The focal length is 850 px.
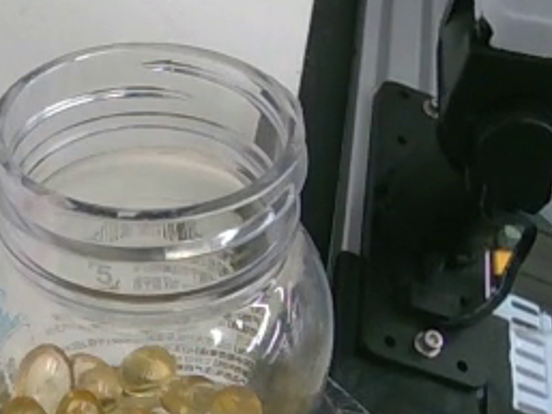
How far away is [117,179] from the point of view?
0.12m

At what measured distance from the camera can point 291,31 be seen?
0.55m

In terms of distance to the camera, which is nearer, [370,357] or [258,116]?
[258,116]

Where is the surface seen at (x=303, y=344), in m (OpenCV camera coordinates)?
(0.004, 0.019, 0.114)

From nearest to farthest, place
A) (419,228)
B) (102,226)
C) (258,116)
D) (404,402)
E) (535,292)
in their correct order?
(102,226)
(258,116)
(404,402)
(419,228)
(535,292)

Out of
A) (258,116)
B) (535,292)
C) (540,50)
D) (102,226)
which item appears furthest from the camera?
(535,292)

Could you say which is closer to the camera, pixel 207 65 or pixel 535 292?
pixel 207 65

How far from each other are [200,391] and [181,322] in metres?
0.01

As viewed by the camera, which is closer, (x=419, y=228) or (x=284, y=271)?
(x=284, y=271)

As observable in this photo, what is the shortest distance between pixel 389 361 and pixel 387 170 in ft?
0.39

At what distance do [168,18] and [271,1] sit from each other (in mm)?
80

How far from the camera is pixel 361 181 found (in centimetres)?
49.5

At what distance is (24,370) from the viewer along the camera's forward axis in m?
0.10

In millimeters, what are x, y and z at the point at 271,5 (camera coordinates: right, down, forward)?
(-4, -128, 557)

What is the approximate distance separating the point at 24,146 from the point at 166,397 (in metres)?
0.04

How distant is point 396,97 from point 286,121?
1.429 ft

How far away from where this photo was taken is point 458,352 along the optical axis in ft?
1.43

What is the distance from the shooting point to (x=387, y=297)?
43.9 centimetres

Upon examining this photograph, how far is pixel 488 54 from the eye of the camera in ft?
1.19

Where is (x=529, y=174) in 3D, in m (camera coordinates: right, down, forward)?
(0.110, -0.013, 0.390)

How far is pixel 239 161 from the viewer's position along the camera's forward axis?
11.3 cm

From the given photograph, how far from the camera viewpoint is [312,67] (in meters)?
0.55

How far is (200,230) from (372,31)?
0.51 metres
